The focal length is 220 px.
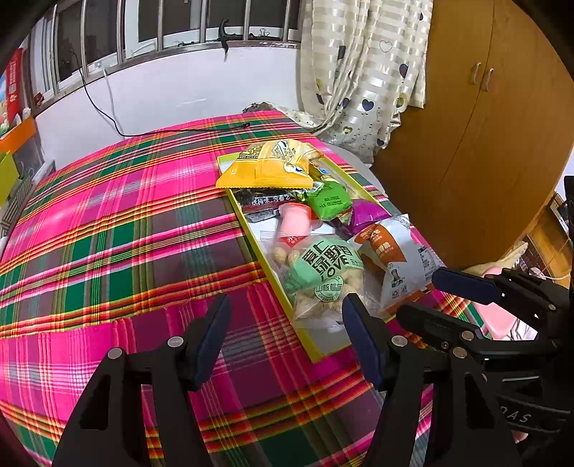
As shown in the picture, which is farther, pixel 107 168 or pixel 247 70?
pixel 247 70

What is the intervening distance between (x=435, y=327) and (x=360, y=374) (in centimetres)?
9.3

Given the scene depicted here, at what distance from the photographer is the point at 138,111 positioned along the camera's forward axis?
52.0 cm

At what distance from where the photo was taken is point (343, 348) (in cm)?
14.1

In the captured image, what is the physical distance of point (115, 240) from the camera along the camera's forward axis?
0.219 m

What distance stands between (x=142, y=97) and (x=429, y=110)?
1064 mm

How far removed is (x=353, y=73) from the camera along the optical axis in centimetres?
59.0

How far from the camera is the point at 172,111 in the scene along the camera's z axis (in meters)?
0.579

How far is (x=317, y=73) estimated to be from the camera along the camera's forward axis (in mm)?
584

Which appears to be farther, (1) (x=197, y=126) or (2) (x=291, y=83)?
(2) (x=291, y=83)

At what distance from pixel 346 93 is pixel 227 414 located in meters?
0.883

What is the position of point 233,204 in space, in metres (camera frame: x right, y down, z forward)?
(-0.060, -0.042, 0.248)

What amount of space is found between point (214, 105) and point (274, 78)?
23.4 centimetres

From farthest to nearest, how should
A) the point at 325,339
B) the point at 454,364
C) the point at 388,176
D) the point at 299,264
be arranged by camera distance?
the point at 388,176, the point at 299,264, the point at 325,339, the point at 454,364

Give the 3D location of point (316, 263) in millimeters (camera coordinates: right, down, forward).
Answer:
(24, 17, 170)

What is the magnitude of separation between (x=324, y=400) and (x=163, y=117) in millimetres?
835

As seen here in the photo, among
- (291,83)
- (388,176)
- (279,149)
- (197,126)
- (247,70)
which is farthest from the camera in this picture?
(388,176)

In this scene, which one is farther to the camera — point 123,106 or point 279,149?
point 123,106

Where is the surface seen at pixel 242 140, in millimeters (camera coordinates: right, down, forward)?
(-86, -201, 404)

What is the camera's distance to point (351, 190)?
0.911 feet

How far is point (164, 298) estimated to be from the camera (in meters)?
0.184

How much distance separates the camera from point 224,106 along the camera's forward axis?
0.647m

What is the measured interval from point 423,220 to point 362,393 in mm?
947
